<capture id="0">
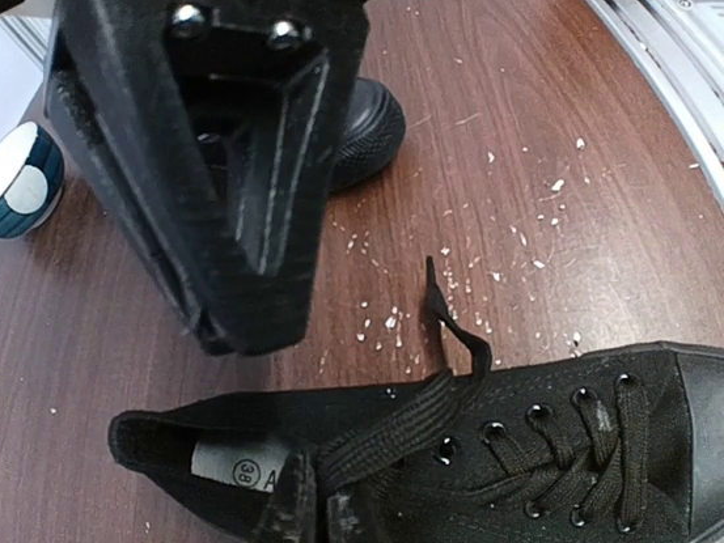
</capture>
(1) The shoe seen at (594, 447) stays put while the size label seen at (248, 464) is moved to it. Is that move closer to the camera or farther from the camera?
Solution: Closer
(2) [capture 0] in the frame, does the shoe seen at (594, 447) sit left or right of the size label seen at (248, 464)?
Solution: Right
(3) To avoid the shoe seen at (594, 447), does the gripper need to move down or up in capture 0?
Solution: Up
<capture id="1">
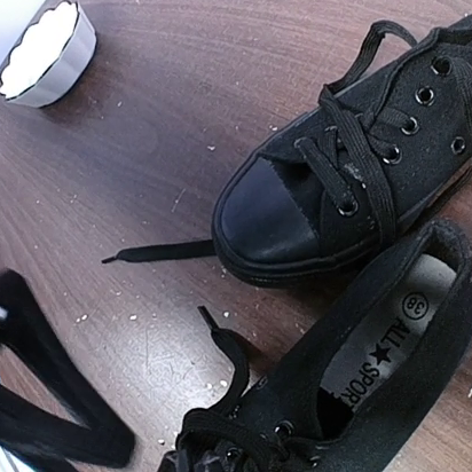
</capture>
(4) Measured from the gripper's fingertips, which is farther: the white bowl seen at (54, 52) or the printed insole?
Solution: The white bowl
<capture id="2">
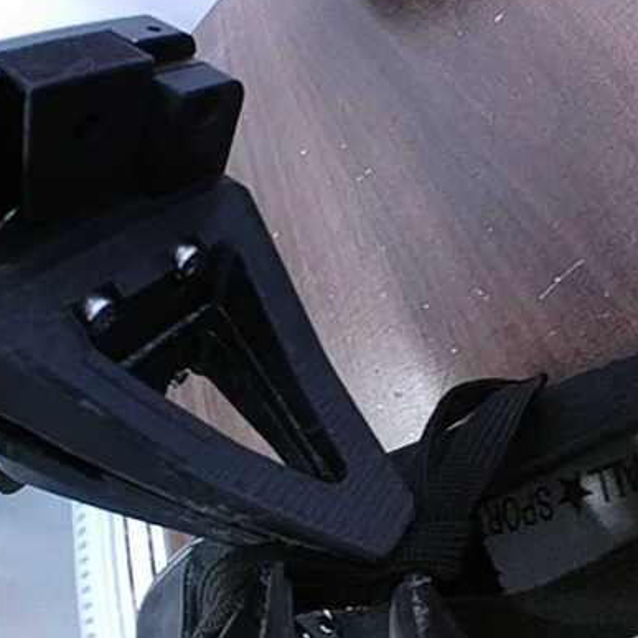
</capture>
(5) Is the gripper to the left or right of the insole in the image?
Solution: Left
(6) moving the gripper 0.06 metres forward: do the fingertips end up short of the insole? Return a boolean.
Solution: False
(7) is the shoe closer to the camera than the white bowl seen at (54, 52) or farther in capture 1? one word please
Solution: Closer
